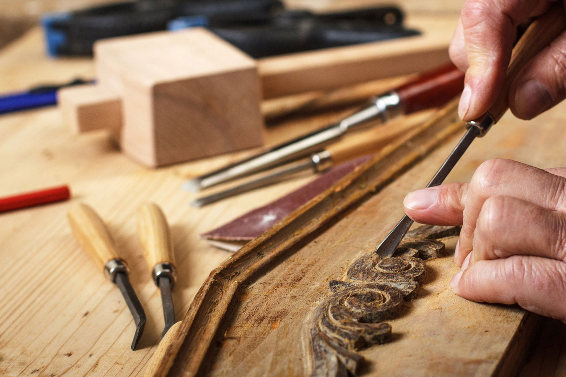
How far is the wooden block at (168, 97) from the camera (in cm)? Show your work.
Edge pixels: (98, 82), (261, 83)
True size ≈ 9.3 cm
Size in the image = √((261 − 98)² + (83 − 82)²) = 163 px
Focal length ≈ 1940 px
Depth = focal length × true size / size in the image = 1940 × 9.3 / 163 = 110.7 cm
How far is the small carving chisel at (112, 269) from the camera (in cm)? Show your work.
Edge pixels: (75, 204), (141, 335)
True size ≈ 7.3 cm
Size in the image = √((141 − 75)² + (335 − 204)²) = 147 px
Depth = focal length × true size / size in the image = 1940 × 7.3 / 147 = 96.3 cm
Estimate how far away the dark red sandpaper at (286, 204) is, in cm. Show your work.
Edge pixels: (207, 239), (370, 157)
True size ≈ 9.4 cm
Size in the image = √((370 − 207)² + (239 − 157)²) = 182 px
Depth = focal length × true size / size in the image = 1940 × 9.4 / 182 = 100.2 cm
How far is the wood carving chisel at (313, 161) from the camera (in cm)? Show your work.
Edge pixels: (192, 206), (434, 114)
True size ≈ 14.4 cm
Size in the image = √((434 − 192)² + (206 − 114)²) = 259 px
Depth = focal length × true size / size in the image = 1940 × 14.4 / 259 = 107.9 cm
